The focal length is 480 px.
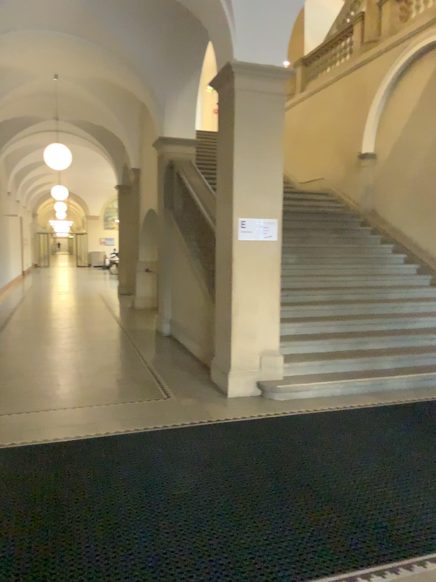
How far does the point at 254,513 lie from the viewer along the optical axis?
9.12ft

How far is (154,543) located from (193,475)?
29.3 inches

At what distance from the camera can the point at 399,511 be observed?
283 centimetres

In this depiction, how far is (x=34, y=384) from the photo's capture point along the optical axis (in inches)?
191

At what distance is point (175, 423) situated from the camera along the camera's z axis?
13.6 ft

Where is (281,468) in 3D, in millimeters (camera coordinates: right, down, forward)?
(449, 1277, 3336)

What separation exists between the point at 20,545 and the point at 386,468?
2375 millimetres

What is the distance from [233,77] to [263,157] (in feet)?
2.63

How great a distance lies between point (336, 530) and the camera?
104 inches

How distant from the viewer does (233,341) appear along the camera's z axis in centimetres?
486

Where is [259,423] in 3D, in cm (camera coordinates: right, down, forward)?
(36, 120, 417)

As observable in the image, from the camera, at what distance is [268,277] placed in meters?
4.92

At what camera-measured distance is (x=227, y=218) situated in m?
4.88

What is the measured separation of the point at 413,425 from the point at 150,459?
232 centimetres

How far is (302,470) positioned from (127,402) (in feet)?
6.34

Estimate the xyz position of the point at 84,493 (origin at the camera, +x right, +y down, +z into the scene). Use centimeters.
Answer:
(-83, 129, 297)

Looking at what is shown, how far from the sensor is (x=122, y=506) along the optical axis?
2830 mm
